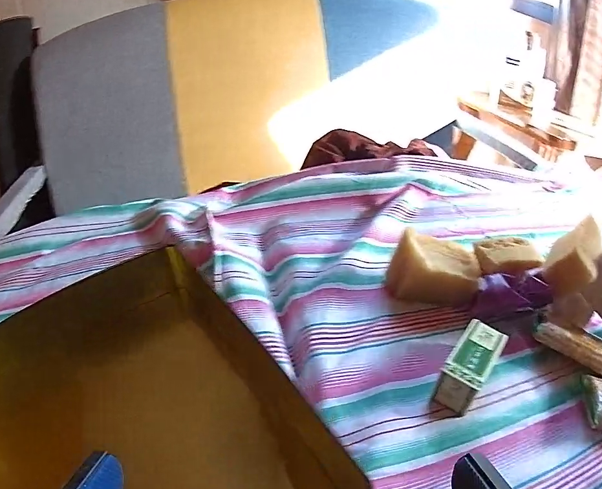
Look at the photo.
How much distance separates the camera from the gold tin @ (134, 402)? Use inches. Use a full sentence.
The gold tin @ (134, 402) sits 10.4 in from the camera.
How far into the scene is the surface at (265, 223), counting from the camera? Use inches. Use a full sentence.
Relative to the camera, the surface at (265, 223) sits at a depth of 19.1 in.
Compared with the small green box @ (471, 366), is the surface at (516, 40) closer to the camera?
No
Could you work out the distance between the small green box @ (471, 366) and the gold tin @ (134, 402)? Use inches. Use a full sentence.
The actual distance between the small green box @ (471, 366) and the gold tin @ (134, 402) is close to 9.8 in.
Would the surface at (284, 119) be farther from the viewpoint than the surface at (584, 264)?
Yes
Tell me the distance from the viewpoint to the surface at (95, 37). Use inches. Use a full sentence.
Seen from the camera, the surface at (95, 37) lies at a depth of 32.6 in.
